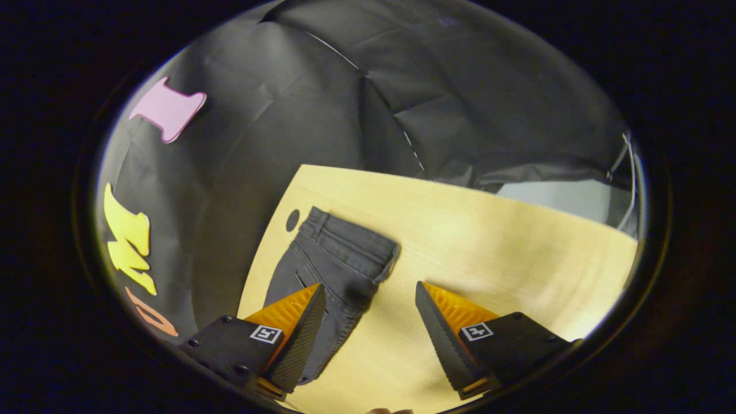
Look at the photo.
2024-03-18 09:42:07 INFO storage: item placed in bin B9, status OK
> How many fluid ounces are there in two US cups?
16 fluid ounces
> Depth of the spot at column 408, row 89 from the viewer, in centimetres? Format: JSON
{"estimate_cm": 52.2}
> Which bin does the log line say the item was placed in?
Bin B9
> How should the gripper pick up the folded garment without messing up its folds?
Pinch all the layers together at a thick folded edge and lift slowly, keeping it level.
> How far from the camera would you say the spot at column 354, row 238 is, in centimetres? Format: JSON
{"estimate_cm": 22.8}
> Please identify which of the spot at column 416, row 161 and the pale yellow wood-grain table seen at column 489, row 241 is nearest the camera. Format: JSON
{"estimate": "pale yellow wood-grain table seen at column 489, row 241"}
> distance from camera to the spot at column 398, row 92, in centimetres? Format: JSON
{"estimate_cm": 54.3}
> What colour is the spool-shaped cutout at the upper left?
It is pink.
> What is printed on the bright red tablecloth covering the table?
There is no red tablecloth; the table has a bare, pale wood-coloured top.
